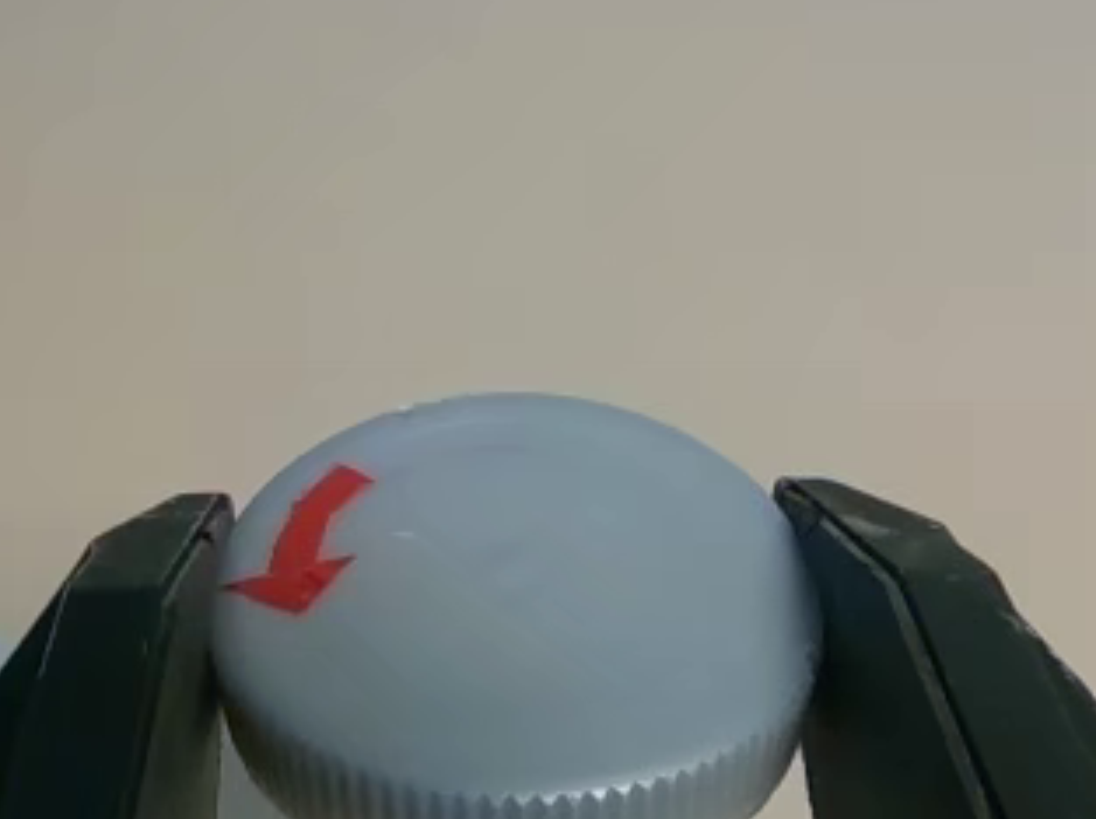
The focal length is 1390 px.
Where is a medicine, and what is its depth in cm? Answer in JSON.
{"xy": [519, 621], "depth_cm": 11.3}
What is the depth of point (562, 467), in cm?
12.7
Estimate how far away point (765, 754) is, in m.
0.107
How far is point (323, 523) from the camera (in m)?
0.122
